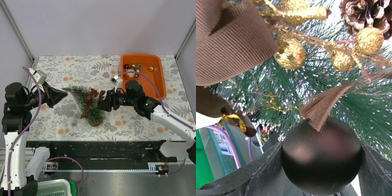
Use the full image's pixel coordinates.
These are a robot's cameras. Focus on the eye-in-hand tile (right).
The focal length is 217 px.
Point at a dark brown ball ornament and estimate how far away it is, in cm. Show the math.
Location: (321, 156)
Opposite edges: (293, 127), (349, 183)
Size in the image = √((349 - 293)² + (183 - 127)²) = 79 px
Physical size ≈ 4.6 cm
Distance from the camera = focal length × physical size / size in the image = 217 × 4.6 / 79 = 12.6 cm
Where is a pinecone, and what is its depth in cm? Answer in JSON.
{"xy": [375, 3], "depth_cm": 11.2}
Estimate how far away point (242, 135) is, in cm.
59.1
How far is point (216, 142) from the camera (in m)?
0.53
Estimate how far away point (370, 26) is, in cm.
11.1
